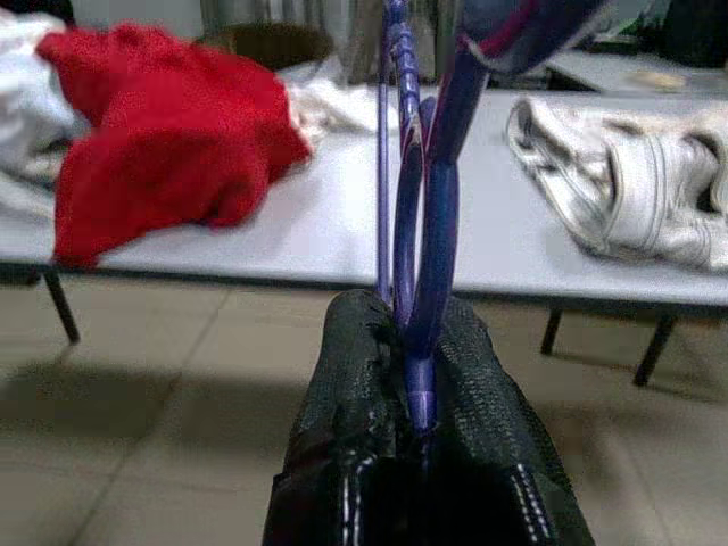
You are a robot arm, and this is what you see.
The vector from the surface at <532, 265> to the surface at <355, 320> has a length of 29.3 cm.
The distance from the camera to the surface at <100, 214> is 33.4 cm.
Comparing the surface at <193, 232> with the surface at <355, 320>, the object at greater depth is the surface at <193, 232>.
